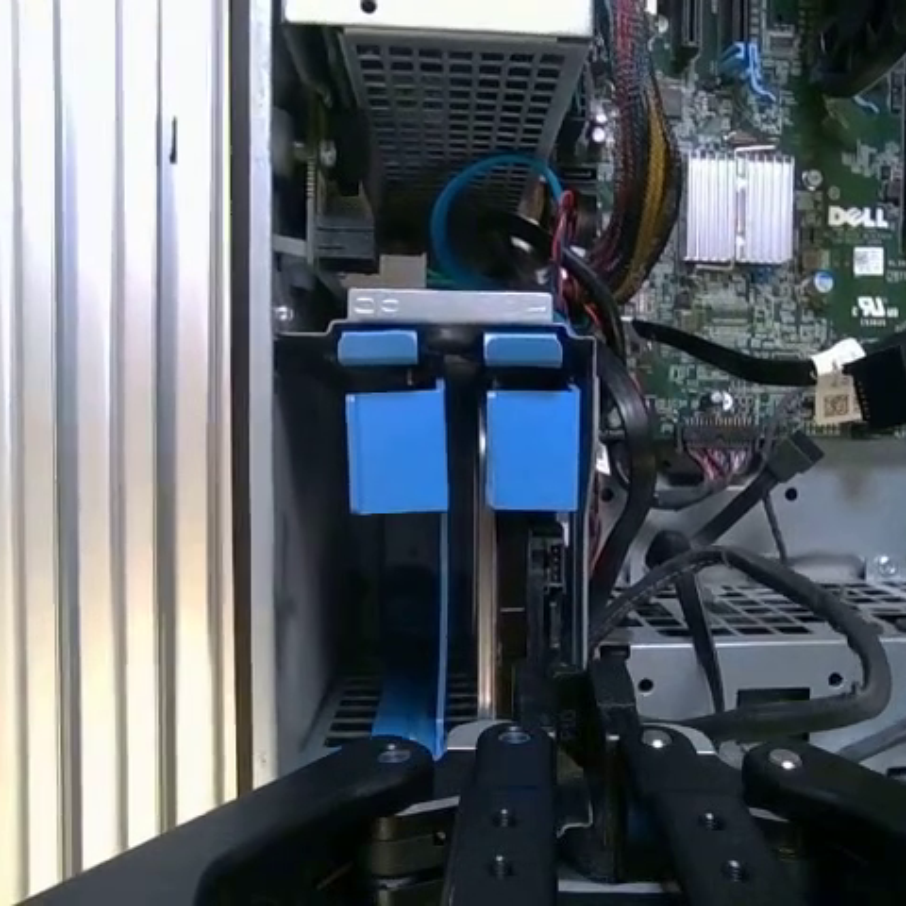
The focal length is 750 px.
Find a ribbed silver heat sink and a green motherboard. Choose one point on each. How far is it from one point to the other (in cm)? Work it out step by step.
Ribbed silver heat sink: pixel (738, 206), depth ≈ 29.5 cm
Green motherboard: pixel (791, 284), depth ≈ 30.5 cm
Difference across the image ≈ 3.8 cm
Depth difference = 30.5 - 29.5 = 1.0 cm
Total distance = √(difference across the image² + depth difference²) = √(3.8² + 1.0²) = 3.9 cm
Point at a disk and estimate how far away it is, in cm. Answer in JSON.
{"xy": [531, 452], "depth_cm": 16.3}
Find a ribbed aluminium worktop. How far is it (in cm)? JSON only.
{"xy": [76, 455], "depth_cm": 30.3}
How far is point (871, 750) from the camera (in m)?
0.221
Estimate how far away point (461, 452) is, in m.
0.173
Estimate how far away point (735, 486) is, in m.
0.302
